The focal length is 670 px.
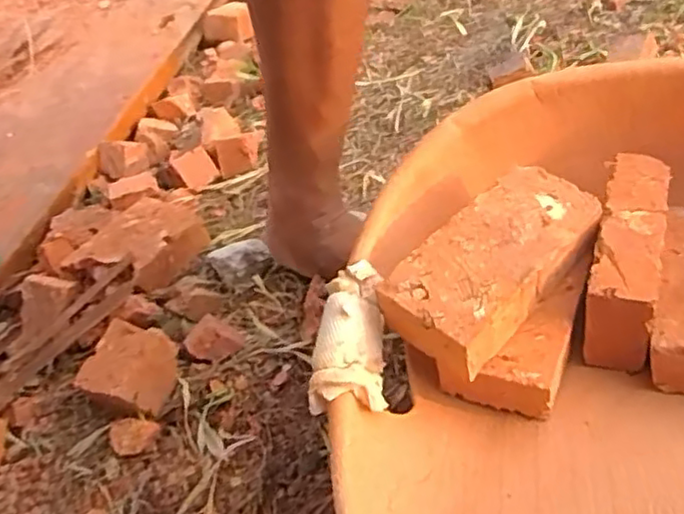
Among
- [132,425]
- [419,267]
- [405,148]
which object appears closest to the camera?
[419,267]

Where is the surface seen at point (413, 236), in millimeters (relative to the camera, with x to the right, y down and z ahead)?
(57, -16, 498)

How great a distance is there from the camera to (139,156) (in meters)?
0.873

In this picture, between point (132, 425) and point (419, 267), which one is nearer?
point (419, 267)

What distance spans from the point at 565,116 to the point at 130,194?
1.643 ft

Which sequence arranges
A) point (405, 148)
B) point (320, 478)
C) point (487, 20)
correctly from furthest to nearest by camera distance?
point (487, 20) → point (405, 148) → point (320, 478)

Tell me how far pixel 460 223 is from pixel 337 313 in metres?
0.102

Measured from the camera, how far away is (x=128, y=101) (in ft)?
3.110

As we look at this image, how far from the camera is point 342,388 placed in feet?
1.383

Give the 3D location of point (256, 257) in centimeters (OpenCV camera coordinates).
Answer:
(-7.7, -0.2, 70.8)

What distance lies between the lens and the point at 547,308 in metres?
0.441

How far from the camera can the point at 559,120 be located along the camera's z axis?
51.4 centimetres

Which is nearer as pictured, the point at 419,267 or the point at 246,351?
the point at 419,267

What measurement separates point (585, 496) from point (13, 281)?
2.045ft

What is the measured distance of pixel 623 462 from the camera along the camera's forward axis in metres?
0.388

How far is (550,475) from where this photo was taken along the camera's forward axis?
0.402 metres

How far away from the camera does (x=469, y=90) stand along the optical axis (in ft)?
2.503

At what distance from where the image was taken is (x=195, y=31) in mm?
1040

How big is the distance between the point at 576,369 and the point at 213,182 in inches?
20.39

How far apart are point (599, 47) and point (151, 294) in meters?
0.544

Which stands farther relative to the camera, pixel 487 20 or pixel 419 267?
pixel 487 20

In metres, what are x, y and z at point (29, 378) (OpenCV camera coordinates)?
(-0.268, 0.105, 0.697)

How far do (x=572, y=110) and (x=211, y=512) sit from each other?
41.0 centimetres
